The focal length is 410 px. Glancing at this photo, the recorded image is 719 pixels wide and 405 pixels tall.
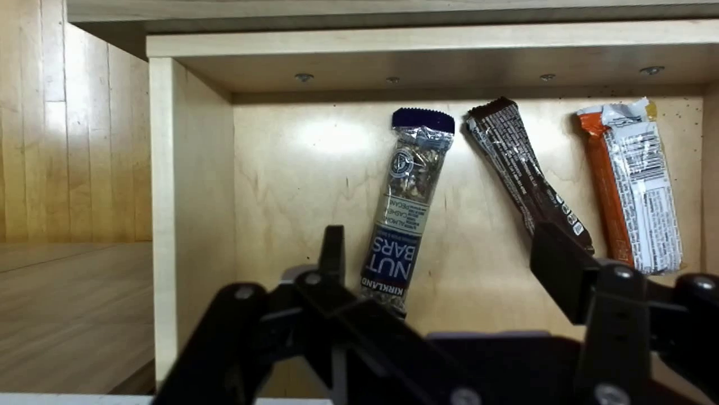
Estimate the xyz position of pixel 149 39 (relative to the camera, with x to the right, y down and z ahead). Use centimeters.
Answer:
(-11.5, -8.5, 22.0)

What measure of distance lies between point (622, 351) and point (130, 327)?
386 mm

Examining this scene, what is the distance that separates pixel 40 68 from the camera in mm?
1054

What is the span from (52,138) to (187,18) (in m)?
1.111

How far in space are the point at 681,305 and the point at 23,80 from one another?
139.1 centimetres

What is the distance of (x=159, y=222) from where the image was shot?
0.739ft

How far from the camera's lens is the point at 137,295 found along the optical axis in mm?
495

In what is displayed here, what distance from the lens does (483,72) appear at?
25.8 cm

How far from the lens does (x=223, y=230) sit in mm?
291

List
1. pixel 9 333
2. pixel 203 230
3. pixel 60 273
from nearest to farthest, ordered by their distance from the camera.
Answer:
pixel 203 230 < pixel 9 333 < pixel 60 273

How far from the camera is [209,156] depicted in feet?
0.888

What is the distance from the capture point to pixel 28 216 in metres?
1.060

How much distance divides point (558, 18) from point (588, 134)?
11.3cm

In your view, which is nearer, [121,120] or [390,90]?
[390,90]

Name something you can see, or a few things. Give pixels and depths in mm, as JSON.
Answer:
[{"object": "open drawer", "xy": [193, 225], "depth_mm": 246}, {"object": "brown bar", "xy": [522, 163], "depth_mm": 270}, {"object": "orange-white bar", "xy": [637, 180], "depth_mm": 270}]

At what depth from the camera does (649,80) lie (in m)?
0.277

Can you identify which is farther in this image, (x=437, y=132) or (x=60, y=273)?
(x=60, y=273)

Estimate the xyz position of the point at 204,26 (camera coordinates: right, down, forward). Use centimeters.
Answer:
(-8.2, -8.8, 21.2)
